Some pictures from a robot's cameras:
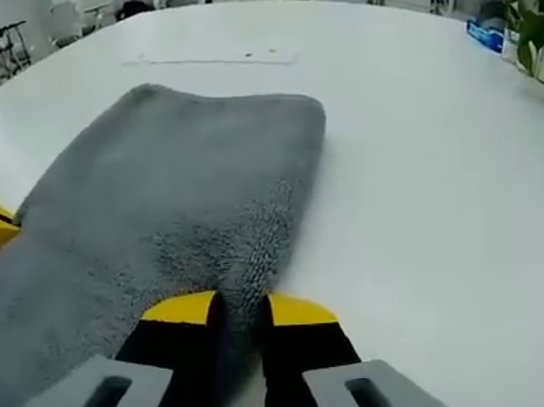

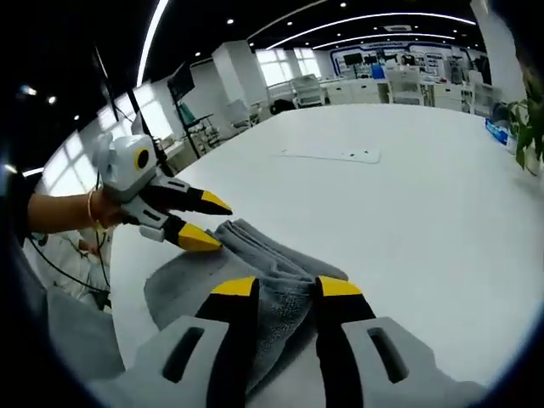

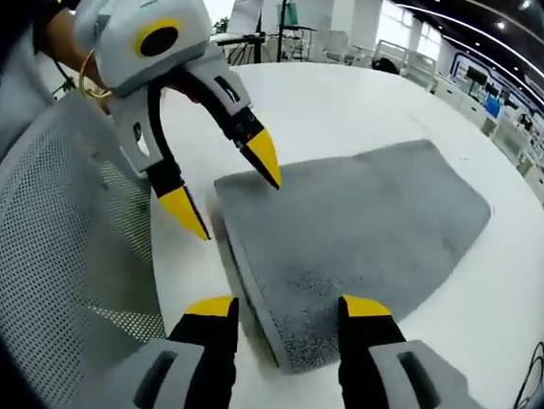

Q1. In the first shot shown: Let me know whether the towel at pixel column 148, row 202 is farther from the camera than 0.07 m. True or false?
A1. true

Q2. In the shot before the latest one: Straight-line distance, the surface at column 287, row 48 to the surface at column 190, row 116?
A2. 5.926 m

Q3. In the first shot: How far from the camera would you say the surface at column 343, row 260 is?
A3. 0.147 m

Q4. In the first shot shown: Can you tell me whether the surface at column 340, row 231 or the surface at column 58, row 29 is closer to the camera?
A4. the surface at column 340, row 231

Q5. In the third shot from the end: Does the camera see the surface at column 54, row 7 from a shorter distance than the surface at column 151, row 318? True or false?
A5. false

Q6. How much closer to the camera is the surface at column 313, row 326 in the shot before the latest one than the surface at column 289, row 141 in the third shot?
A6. 0.133 m

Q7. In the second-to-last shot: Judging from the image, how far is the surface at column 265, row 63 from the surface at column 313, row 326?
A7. 6.309 m

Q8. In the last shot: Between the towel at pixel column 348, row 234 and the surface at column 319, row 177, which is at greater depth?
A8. the surface at column 319, row 177

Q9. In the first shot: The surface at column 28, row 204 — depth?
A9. 0.152 m

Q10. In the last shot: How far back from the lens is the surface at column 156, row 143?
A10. 0.120 m

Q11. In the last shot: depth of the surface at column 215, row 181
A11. 0.199 m

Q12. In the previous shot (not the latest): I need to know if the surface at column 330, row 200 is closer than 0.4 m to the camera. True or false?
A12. true

